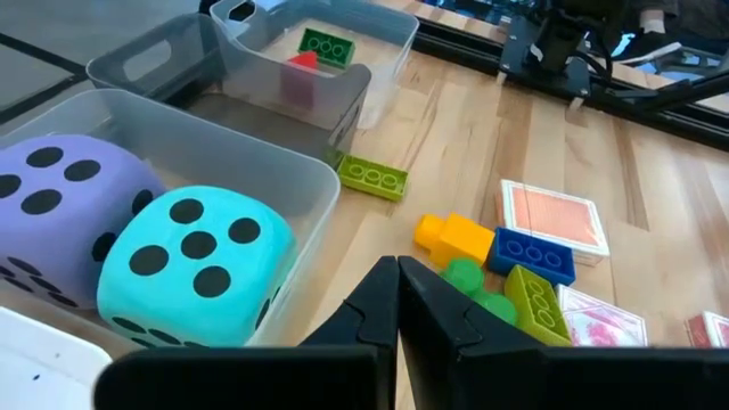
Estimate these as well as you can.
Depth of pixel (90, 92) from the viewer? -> 9.9 inches
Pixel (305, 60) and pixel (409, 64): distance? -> 6.8 inches
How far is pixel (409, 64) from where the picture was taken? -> 20.4 inches
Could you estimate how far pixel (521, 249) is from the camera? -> 11.7 inches
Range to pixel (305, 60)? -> 16.1 inches
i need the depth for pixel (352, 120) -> 12.7 inches
